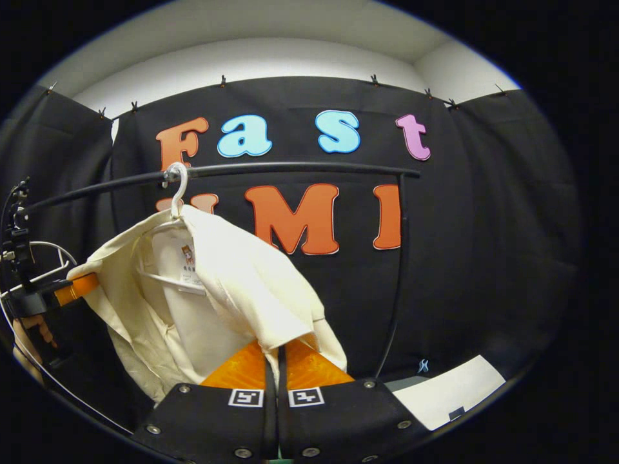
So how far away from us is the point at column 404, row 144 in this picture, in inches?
34.4 in

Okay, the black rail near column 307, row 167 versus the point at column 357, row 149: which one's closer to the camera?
The black rail near column 307, row 167

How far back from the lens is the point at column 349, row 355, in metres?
0.941 m

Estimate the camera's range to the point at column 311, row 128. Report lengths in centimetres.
83.5 cm

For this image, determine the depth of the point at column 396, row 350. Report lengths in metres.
0.972 m

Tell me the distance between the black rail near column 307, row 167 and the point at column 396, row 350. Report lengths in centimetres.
126.3 cm

